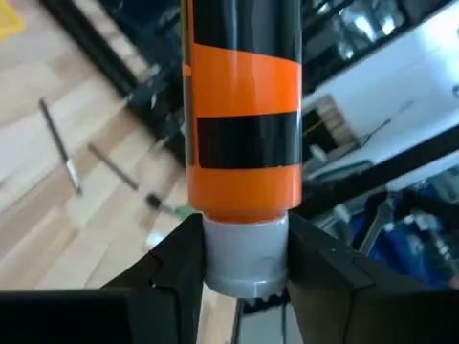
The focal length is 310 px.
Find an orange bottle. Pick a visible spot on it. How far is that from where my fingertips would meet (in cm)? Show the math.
Where the fingertips would meet: at (245, 229), depth ≈ 11.0 cm
Orange bottle: at (241, 32), depth ≈ 7.6 cm
Forward = object depth - fingertip depth = 7.6 - 11.0 = -3.4 cm
Right of the fingertips ≈ -0.4 cm
Down from the fingertips ≈ -5.4 cm
Distance = √(forward² + right² + down²) = √((-3.4)² + (-0.4)² + (-5.4)²) = 6.4 cm
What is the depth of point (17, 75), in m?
0.44
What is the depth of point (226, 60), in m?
0.08
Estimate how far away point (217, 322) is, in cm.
52.8
